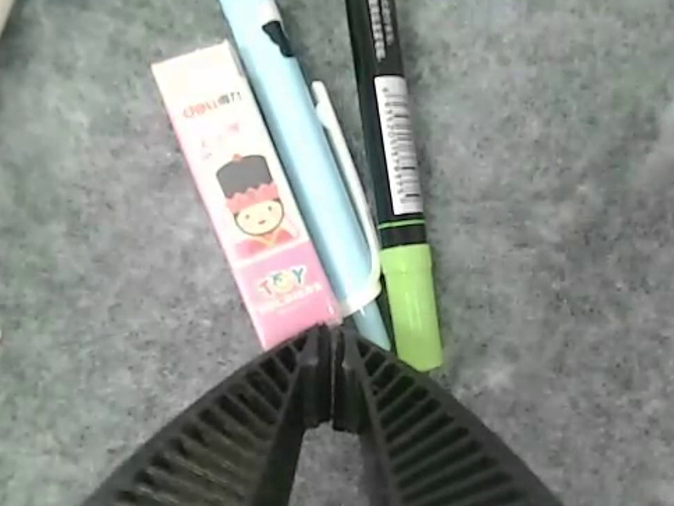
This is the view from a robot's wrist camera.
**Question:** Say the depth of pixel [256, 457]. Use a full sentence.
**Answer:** The camera sees pixel [256, 457] at a depth of 94 mm.

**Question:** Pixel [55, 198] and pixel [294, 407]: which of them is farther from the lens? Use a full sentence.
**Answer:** In this photo, of pixel [55, 198] and pixel [294, 407], the more distant one is pixel [55, 198].

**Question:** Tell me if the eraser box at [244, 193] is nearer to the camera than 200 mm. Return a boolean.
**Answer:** True

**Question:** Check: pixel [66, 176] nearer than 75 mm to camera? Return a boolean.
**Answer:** False

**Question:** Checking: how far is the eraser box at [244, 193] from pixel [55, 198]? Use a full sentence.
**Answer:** The distance separating the eraser box at [244, 193] and pixel [55, 198] is roughly 42 mm.

